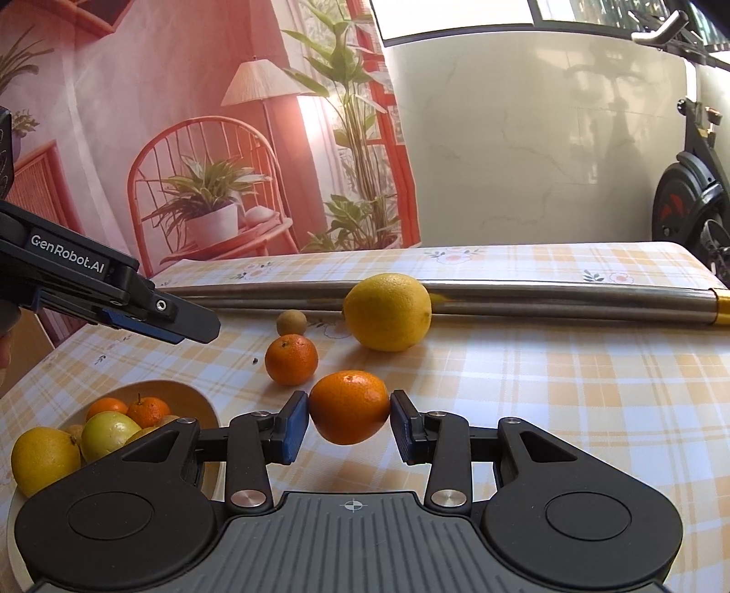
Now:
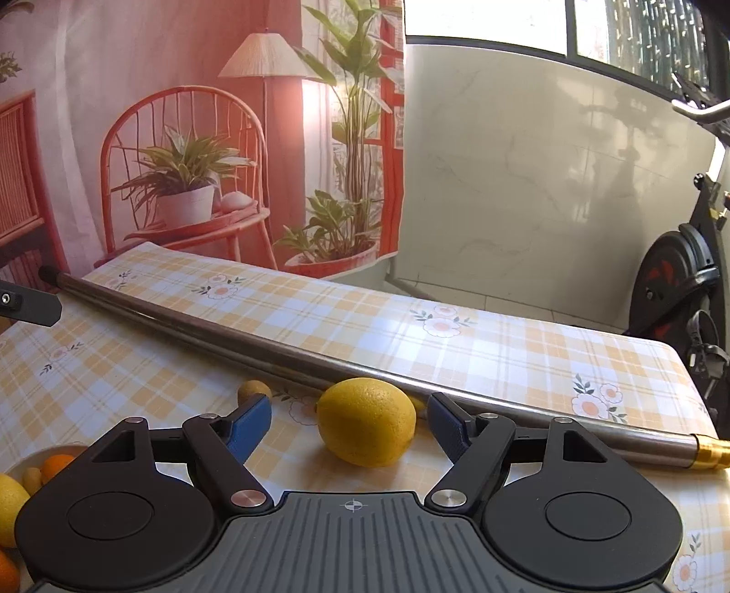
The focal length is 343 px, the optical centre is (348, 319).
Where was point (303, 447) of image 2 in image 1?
[337, 353]
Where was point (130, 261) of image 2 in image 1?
[169, 274]
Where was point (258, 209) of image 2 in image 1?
[280, 219]
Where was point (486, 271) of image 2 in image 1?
hidden
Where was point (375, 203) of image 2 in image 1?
[389, 198]
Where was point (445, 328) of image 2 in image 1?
[456, 258]
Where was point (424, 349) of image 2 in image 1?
[440, 273]
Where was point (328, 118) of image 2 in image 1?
[329, 127]
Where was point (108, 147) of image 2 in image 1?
[133, 182]
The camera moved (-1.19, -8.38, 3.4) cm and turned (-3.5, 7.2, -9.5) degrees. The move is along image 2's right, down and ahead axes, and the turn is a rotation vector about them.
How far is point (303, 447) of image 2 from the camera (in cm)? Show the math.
In image 1: (337, 353)
Lens distortion: too large to triangulate
Depth by eye ≈ 22.6 cm
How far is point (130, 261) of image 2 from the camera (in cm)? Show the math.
In image 1: (169, 274)
Lens distortion: too large to triangulate
Depth by eye ≈ 51.5 cm
